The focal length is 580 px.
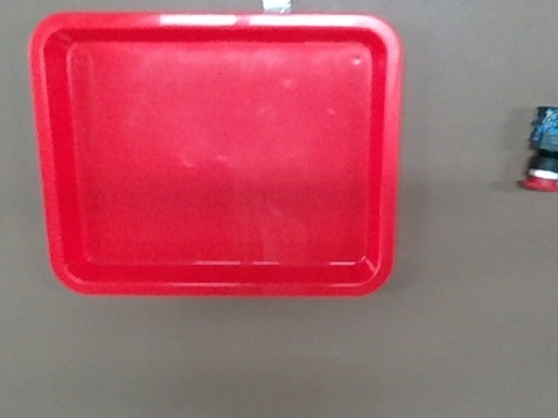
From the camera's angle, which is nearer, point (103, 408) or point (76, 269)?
point (76, 269)

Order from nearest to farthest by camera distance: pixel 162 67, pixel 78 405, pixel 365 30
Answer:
pixel 365 30 < pixel 162 67 < pixel 78 405

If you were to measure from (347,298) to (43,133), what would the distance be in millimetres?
331

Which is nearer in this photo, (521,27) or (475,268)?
(521,27)

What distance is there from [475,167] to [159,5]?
1.097 ft

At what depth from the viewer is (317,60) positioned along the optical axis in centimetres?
53.6

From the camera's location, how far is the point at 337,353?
60.4 cm

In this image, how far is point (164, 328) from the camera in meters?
0.60

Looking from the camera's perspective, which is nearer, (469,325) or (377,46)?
(377,46)

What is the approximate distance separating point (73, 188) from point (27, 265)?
0.10m

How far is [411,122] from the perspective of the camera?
54.8cm

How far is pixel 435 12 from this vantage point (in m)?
0.53

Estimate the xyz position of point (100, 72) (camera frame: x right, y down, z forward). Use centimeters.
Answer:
(-16.6, -12.8, 54.4)

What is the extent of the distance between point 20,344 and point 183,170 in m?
0.26

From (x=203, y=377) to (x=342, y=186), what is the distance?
0.25m

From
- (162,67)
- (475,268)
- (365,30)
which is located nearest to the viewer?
(365,30)

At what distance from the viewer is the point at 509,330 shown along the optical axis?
59.3 centimetres

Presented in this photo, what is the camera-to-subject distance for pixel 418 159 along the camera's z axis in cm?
55.6

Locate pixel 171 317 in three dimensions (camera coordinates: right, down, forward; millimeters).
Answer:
(-110, 112, 600)

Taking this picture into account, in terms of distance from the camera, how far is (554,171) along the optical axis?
529 mm

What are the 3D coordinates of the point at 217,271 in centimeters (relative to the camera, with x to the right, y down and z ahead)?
(-6.0, 6.2, 57.6)

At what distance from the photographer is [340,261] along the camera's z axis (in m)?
0.58

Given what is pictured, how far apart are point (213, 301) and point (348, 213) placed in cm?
16.5
